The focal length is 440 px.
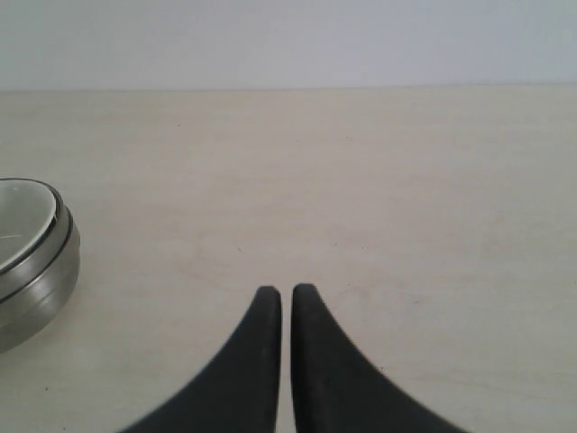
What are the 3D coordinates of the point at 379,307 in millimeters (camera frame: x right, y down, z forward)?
(68, 82, 332)

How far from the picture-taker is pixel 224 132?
581mm

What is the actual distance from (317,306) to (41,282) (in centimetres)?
26.1

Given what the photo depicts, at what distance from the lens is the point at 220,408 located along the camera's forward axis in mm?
64

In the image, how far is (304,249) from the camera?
389 millimetres

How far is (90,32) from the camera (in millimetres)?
664

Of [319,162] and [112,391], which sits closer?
[112,391]

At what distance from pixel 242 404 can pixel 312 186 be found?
404 mm

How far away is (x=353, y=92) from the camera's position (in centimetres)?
65.5

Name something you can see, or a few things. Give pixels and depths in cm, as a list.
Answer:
- white bowl [21,226]: 35.8 cm

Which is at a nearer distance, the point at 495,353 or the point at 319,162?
the point at 495,353

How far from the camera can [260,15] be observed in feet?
2.026

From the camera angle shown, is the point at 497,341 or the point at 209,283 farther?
the point at 209,283

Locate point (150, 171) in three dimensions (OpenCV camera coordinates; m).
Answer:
(-0.158, -0.029, 0.514)

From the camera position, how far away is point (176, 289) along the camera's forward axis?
14.30 inches

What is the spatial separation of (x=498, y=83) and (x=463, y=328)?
1.461ft

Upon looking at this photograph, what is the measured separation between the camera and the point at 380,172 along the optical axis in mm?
476

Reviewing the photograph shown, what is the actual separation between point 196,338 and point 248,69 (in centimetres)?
45.4
